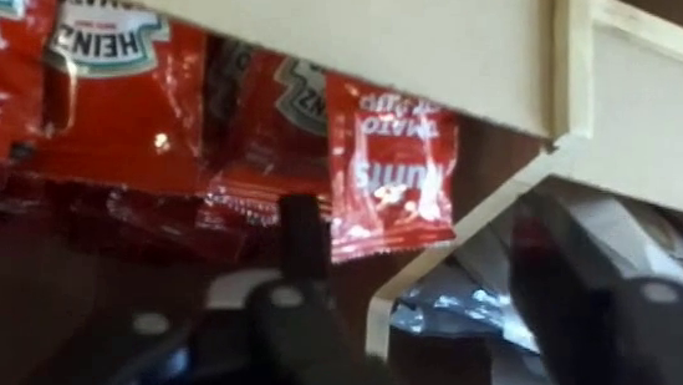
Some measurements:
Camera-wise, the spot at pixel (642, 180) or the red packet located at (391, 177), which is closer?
the red packet located at (391, 177)
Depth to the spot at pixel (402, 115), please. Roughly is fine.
approx. 19 centimetres
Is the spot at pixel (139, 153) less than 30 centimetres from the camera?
yes
